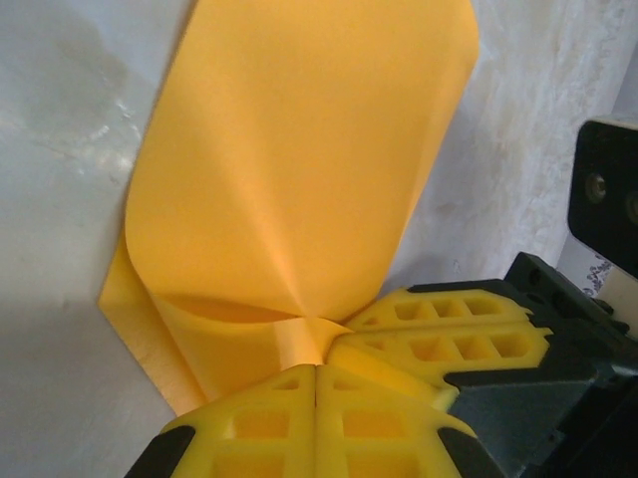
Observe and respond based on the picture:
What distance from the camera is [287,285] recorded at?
10.2cm

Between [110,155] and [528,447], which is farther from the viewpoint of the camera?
[528,447]

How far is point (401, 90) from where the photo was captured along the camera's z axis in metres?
0.113

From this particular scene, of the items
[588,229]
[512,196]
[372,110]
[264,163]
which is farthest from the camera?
[512,196]

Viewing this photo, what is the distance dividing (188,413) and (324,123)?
0.069 meters

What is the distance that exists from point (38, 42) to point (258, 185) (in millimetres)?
44

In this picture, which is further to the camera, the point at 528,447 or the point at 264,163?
the point at 528,447

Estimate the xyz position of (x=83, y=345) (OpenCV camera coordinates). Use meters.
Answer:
(-0.040, 0.018, 0.067)

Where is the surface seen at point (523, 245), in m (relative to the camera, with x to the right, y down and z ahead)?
(0.180, 0.003, 0.332)

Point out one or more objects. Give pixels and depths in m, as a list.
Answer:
- paper (299,179): 0.095 m

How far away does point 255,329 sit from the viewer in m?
0.090

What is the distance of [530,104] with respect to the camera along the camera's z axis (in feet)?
0.749

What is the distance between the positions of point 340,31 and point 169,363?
0.084m

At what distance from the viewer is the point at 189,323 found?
0.079m

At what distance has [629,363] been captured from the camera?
0.347 feet

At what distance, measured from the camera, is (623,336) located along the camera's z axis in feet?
0.402

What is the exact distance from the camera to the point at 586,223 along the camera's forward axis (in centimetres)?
12.8
